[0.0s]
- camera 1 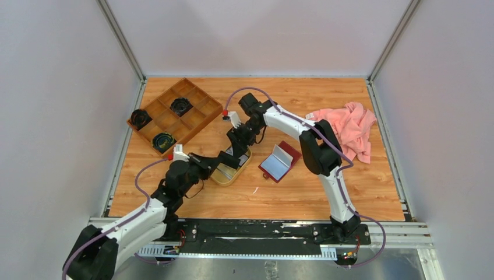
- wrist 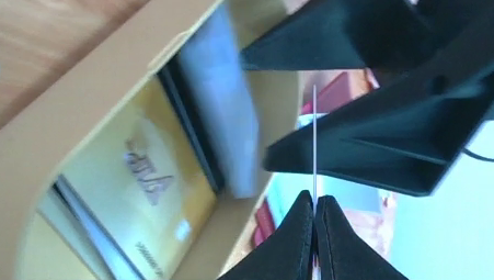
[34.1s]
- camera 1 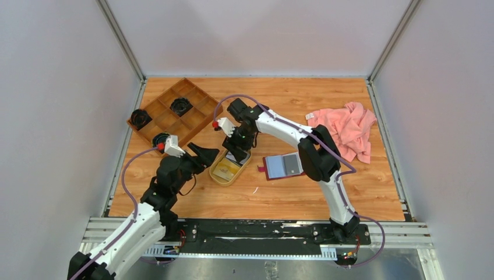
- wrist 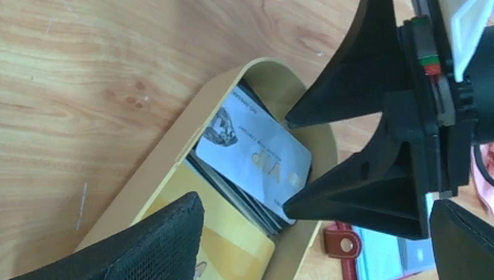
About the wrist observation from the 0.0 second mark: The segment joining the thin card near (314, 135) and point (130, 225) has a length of 82 millimetres.
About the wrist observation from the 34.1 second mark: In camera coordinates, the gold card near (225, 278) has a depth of 260 millimetres.
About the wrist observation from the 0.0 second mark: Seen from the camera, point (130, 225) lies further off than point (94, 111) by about 44 millimetres.
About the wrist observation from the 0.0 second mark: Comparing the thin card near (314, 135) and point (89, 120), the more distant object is the thin card near (314, 135).
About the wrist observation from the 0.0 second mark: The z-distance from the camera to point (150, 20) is 194 millimetres.
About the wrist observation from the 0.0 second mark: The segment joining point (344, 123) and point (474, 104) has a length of 53 millimetres.
